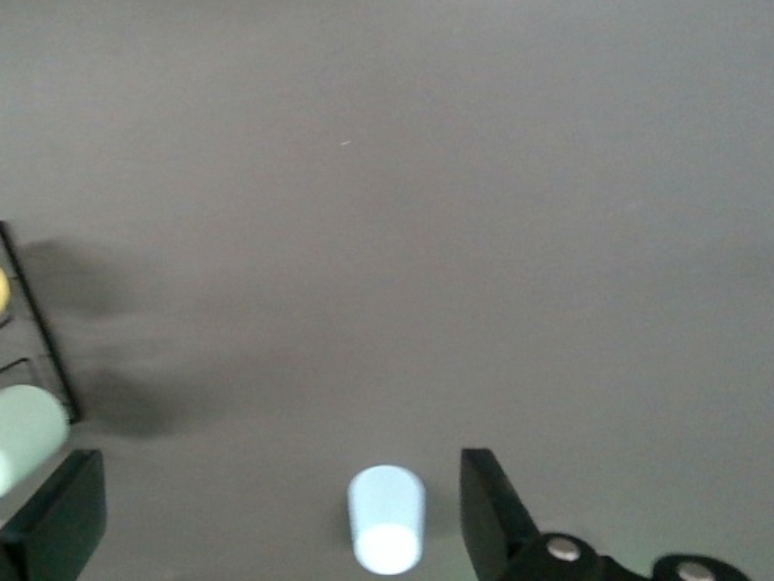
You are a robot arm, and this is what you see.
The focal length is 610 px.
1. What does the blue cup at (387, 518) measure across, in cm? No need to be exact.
7 cm
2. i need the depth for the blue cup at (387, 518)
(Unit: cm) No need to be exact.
57 cm
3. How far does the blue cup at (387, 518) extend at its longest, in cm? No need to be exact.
11 cm
